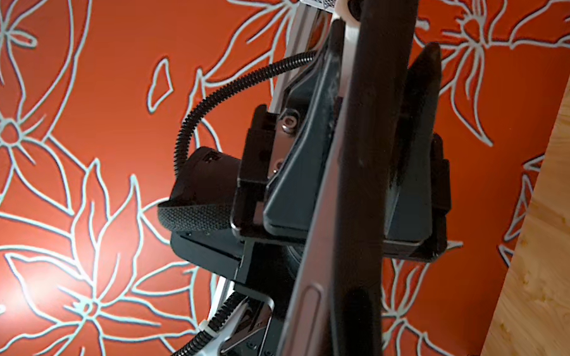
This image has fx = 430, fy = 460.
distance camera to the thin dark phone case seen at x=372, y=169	8 centimetres
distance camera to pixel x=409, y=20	9 centimetres
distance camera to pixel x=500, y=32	63 centimetres
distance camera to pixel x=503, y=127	65 centimetres
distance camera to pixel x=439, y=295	70 centimetres
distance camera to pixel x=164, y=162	76 centimetres
